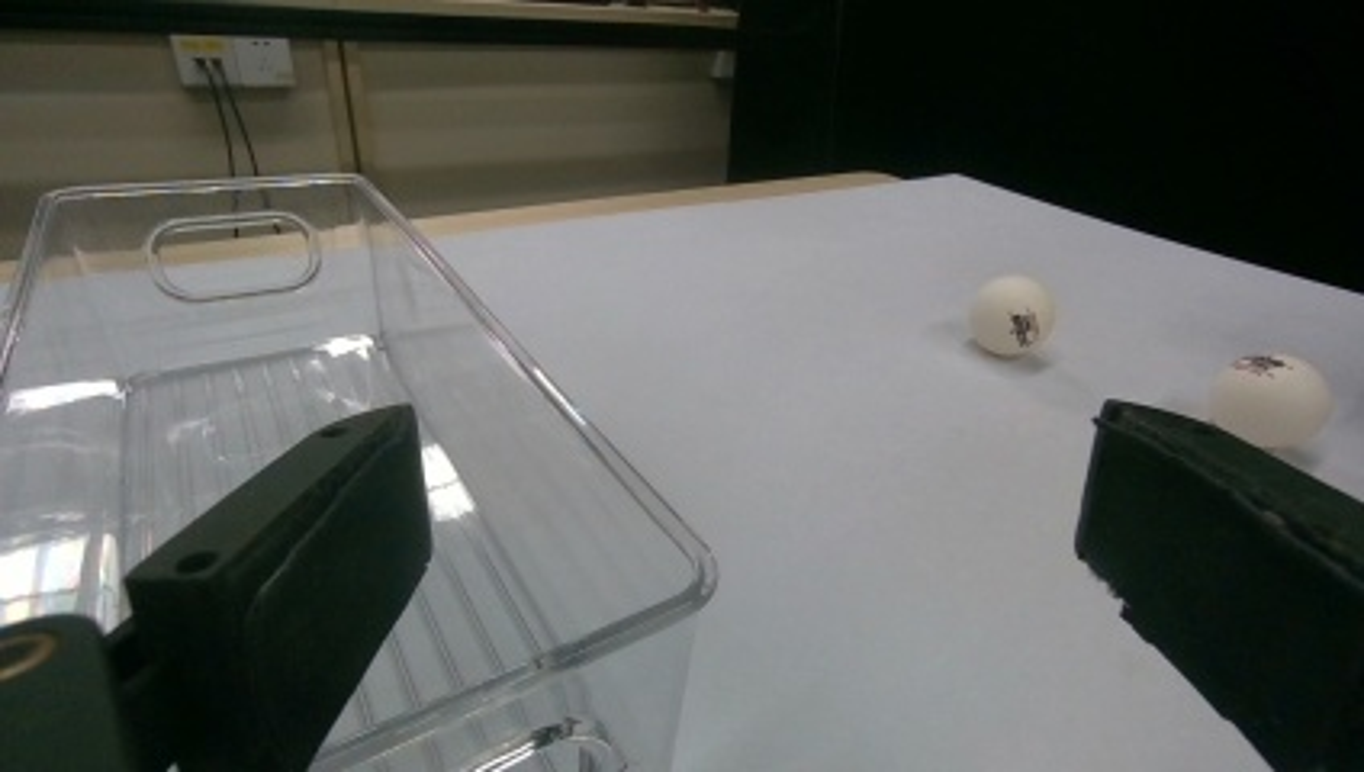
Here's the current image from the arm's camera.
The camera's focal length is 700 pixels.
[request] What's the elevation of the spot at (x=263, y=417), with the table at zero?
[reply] ~0.0 cm
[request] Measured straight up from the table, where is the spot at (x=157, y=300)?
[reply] ~3.0 cm
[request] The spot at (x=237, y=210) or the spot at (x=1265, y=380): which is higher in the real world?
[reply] the spot at (x=237, y=210)
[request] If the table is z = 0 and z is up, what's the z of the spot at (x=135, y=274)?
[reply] ~4.2 cm
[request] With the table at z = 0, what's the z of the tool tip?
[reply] ~9.3 cm
